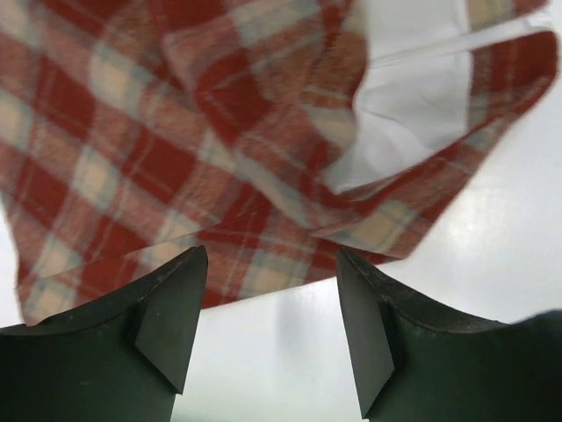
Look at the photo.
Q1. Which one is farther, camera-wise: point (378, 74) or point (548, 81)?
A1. point (378, 74)

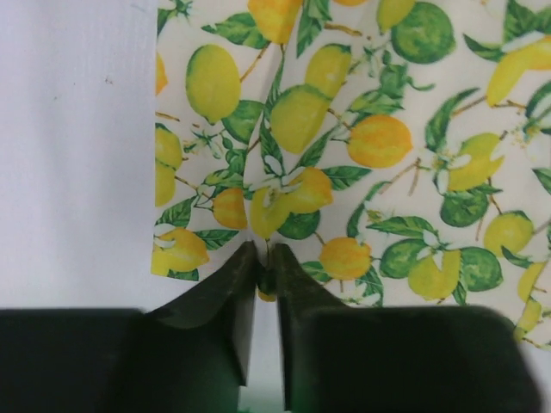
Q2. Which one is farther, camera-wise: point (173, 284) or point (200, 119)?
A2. point (173, 284)

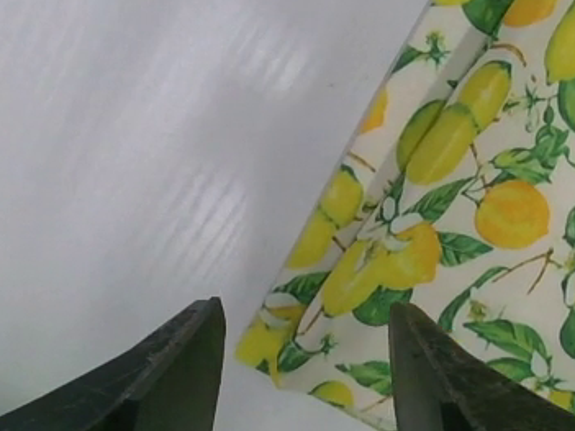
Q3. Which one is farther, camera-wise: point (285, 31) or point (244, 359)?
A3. point (244, 359)

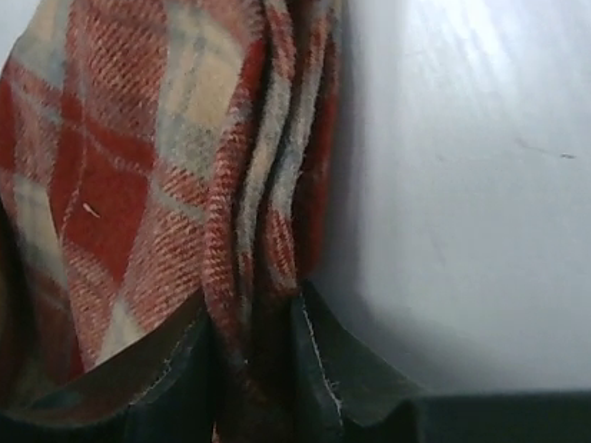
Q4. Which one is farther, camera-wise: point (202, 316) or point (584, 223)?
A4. point (202, 316)

